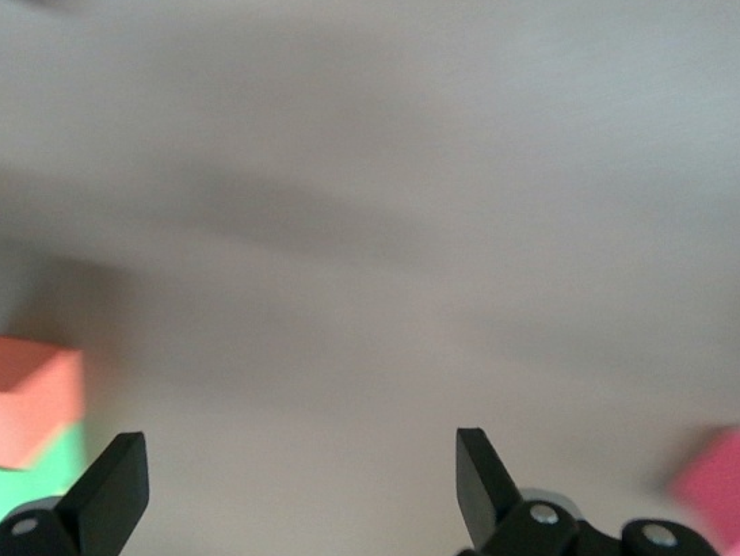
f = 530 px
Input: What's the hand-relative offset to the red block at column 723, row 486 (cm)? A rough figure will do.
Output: right: 24cm, down: 10cm and forward: 13cm
